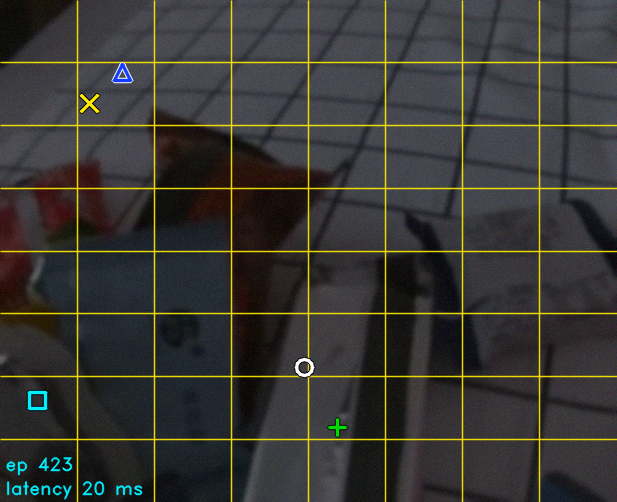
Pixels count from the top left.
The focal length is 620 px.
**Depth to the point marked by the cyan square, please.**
Roughly 6.6 inches.

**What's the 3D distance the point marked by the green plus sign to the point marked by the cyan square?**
Roughly 3.5 inches.

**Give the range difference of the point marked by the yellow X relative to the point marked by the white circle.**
Roughly 7.0 inches.

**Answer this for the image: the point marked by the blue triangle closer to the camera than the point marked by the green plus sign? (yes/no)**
No.

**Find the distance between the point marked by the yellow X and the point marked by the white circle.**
Roughly 10.1 inches.

